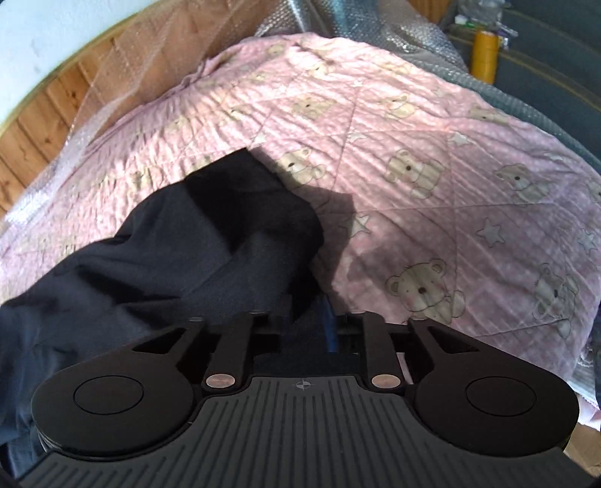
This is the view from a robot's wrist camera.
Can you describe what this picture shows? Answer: A black gripper is in front of a crumpled dark garment lying on a pink quilted cover, with bubble wrap around the edges and wood panelling behind.
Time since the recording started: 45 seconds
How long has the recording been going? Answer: It has been going for 45 seconds.
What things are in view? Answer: Dark garment, pink quilt, bubble wrap, wood panelling, yellow object, black gripper.
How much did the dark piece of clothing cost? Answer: The photo can't tell us what it cost.
How far is point (x=361, y=78) from where the picture was taken in metres? Answer in JSON. Answer: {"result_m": 0.388}
